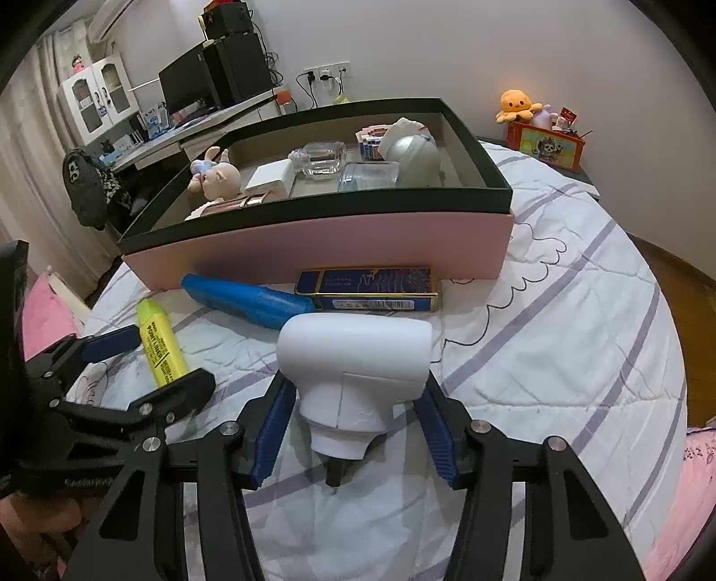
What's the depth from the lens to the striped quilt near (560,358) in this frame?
11.0 centimeters
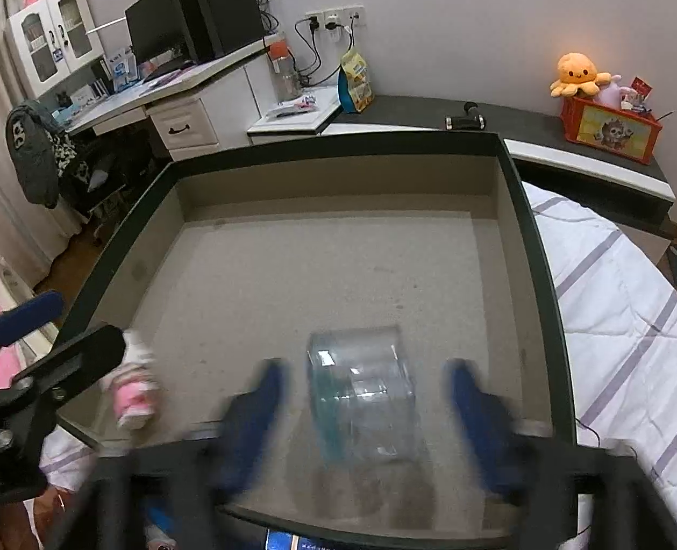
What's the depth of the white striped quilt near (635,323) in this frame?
14.0 centimeters
